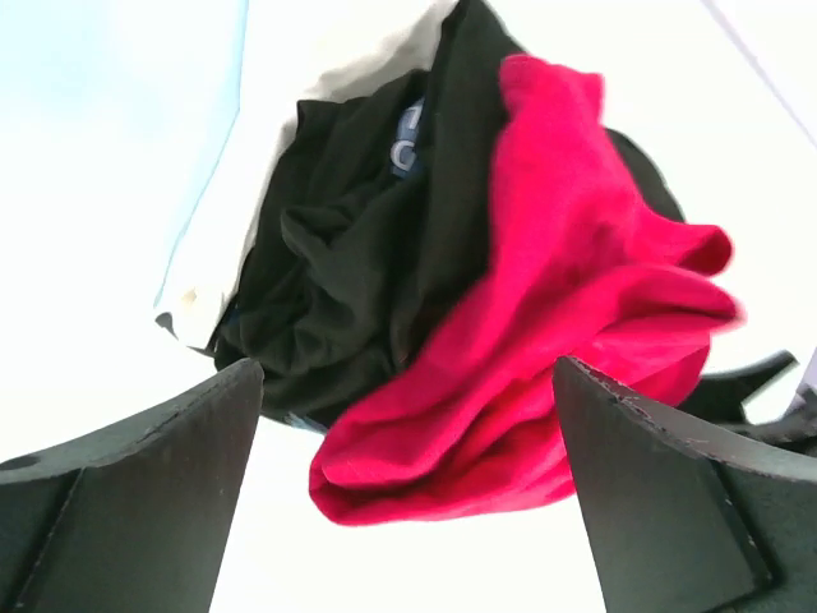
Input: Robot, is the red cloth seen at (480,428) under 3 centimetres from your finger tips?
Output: no
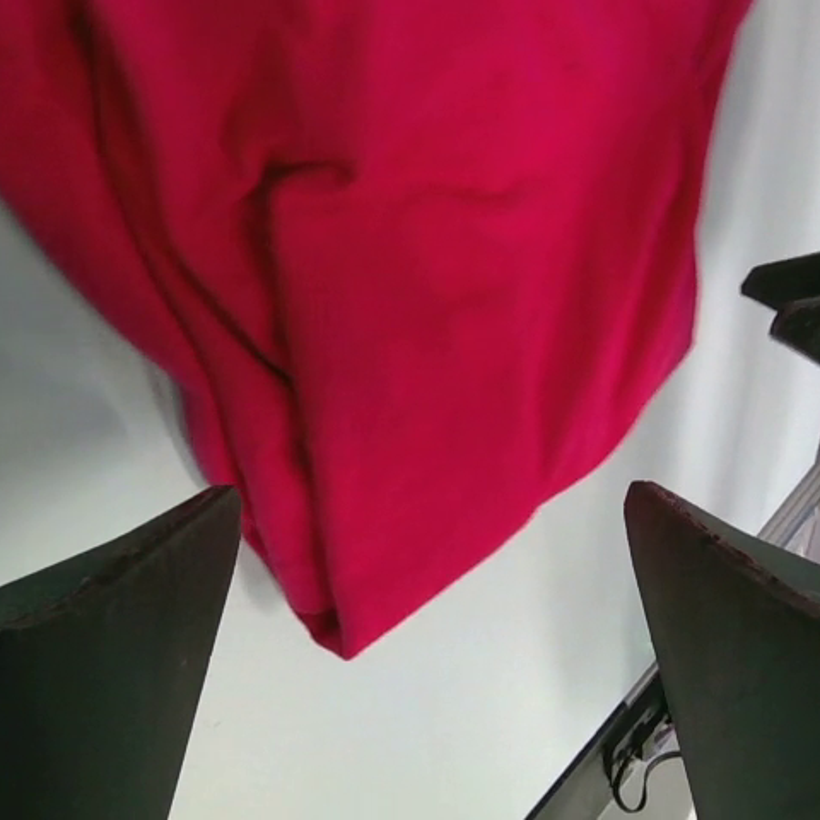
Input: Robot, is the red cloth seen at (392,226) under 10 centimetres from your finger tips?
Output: yes
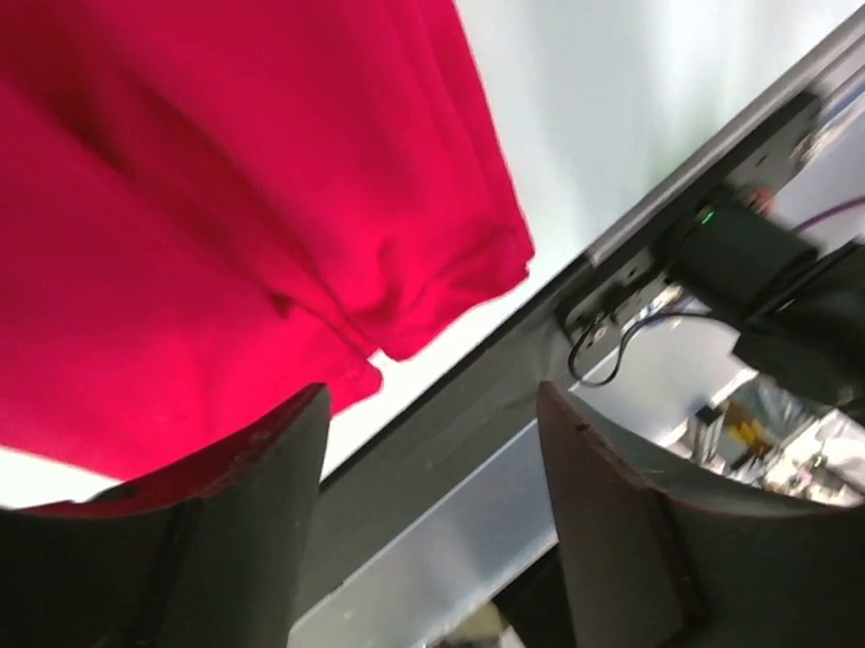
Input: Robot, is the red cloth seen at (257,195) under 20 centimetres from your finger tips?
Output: yes
